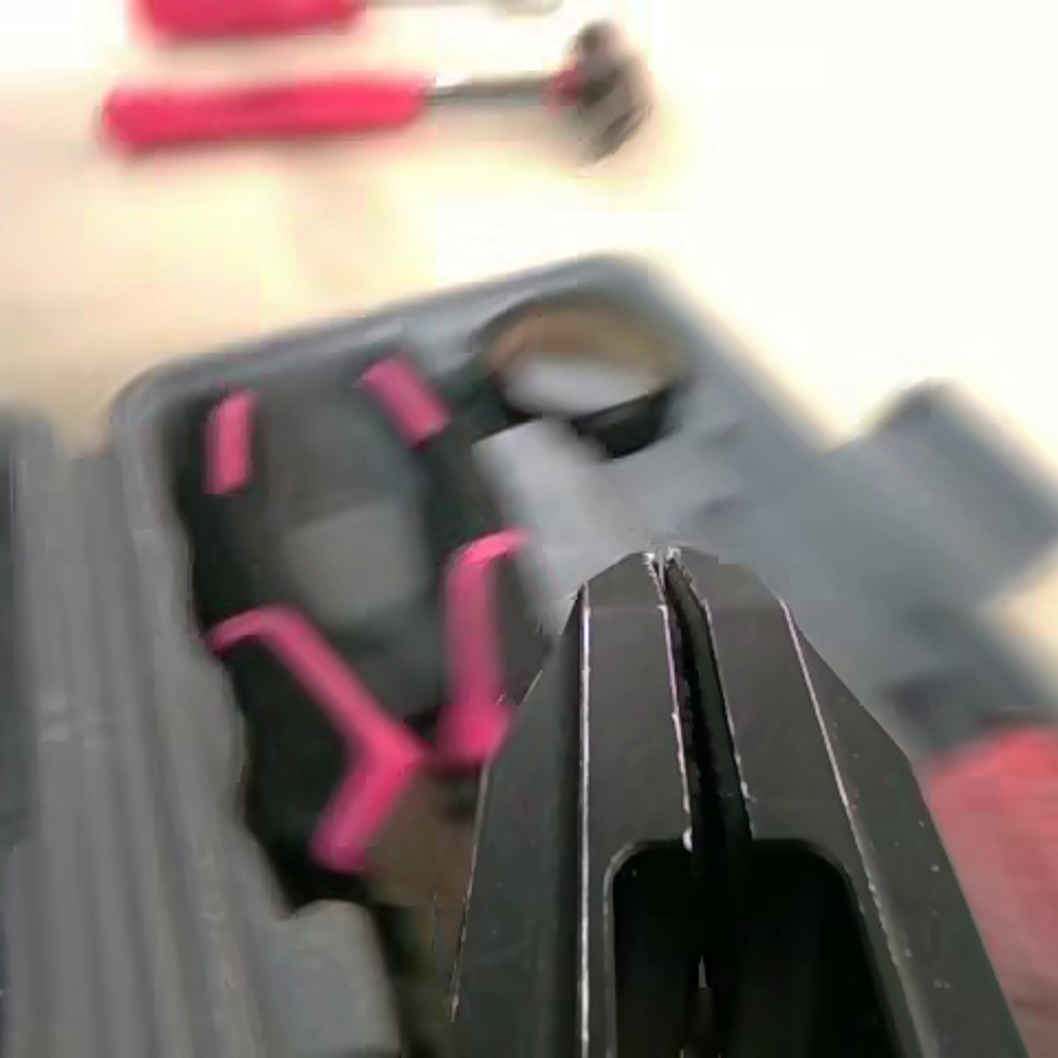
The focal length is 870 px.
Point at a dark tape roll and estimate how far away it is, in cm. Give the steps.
Pixel: (580, 329)
Edges: (478, 336), (673, 398)
Apparent size = √((673 - 478)² + (398 - 336)²) = 205 px
True size ≈ 4.3 cm
Distance from the camera = focal length × true size / apparent size = 870 × 4.3 / 205 = 18.2 cm
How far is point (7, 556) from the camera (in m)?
0.14
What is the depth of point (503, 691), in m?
0.12
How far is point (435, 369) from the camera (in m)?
0.17
